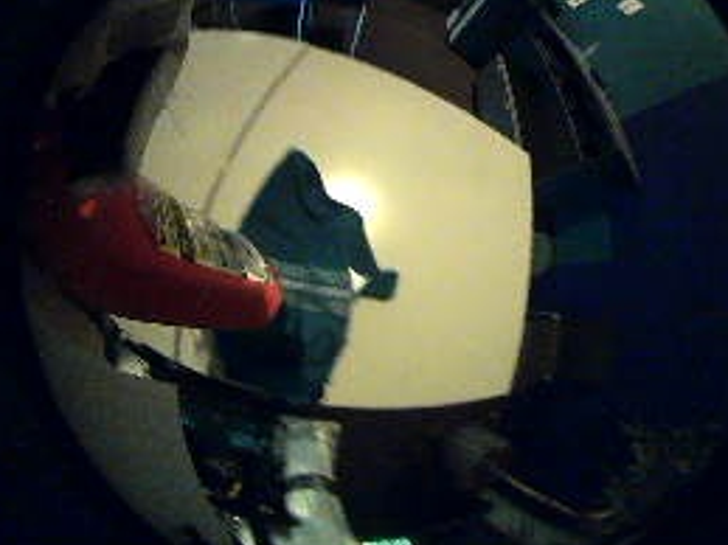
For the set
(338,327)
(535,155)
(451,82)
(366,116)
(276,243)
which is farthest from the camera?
(451,82)

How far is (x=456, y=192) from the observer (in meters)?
0.475

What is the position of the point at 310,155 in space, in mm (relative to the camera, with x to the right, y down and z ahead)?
(-120, -238, 402)

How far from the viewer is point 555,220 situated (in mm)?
1166

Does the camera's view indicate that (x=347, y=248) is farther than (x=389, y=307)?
No

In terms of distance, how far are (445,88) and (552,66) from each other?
3.331 feet

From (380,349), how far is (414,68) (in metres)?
2.229

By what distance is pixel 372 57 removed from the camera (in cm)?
125.7

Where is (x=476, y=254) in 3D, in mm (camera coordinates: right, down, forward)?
(279, -40, 481)

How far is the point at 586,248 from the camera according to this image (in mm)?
921

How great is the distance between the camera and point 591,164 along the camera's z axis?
1.740 feet

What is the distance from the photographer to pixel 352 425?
126.1 centimetres

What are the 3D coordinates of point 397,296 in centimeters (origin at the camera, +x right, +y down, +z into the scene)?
(6.8, 5.0, 43.6)

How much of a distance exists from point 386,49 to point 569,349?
113.95 inches

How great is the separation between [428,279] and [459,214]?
184 mm

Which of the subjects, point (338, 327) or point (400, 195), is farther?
point (400, 195)

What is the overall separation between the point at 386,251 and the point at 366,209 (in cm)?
9.7

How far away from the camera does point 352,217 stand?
0.372 meters

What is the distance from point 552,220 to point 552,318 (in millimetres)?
767

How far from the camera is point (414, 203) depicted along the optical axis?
44.9 cm

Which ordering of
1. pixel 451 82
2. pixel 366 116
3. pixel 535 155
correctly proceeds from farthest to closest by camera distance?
pixel 451 82, pixel 535 155, pixel 366 116

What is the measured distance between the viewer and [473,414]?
1453 millimetres

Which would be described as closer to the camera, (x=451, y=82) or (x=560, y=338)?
(x=560, y=338)
